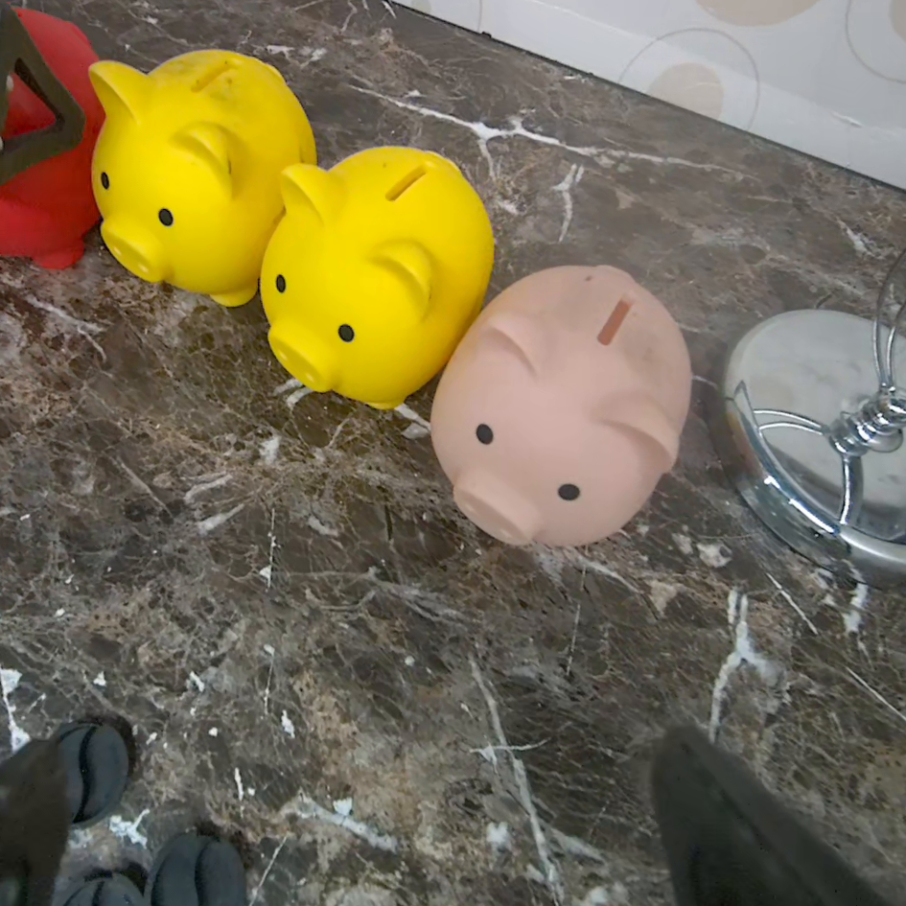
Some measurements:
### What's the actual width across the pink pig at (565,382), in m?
0.086 m

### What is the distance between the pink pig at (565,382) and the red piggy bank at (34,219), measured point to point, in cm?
26.8 cm

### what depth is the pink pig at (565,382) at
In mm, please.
233 mm

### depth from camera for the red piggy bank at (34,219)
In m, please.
0.326 m

